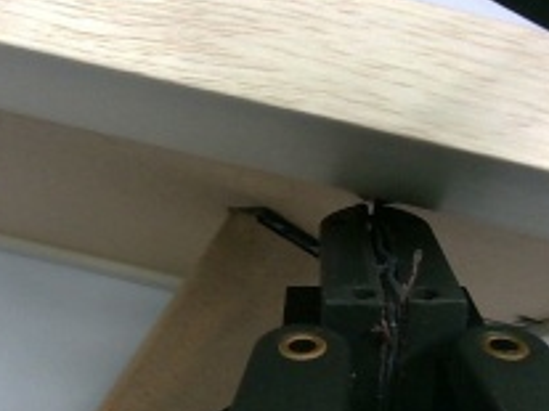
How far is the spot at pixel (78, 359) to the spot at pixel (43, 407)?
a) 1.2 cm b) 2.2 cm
b)

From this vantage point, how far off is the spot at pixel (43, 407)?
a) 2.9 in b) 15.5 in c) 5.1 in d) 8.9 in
d)

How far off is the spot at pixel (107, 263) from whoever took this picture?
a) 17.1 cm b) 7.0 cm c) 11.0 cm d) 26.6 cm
d)

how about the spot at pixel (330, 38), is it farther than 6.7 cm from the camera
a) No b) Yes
b)

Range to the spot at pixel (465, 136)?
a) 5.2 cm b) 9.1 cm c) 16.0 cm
b)

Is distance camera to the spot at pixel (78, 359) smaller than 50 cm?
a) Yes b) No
a)

